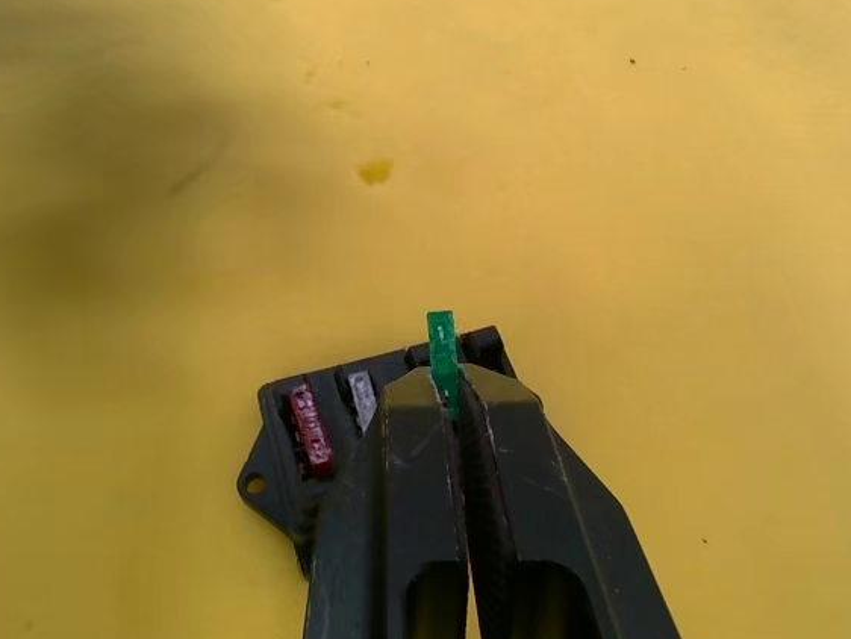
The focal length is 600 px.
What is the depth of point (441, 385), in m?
0.09
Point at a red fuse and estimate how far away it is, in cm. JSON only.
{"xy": [318, 447], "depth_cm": 13.5}
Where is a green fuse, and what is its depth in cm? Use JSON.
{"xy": [445, 370], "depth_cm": 9.3}
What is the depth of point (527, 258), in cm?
19.1
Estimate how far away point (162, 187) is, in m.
0.19
